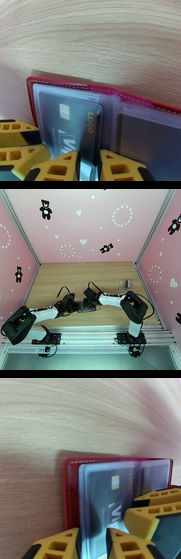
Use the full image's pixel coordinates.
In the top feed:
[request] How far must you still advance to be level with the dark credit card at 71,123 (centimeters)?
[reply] 1.3 centimeters
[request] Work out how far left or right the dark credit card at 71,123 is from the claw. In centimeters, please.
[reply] left: 1.3 centimeters
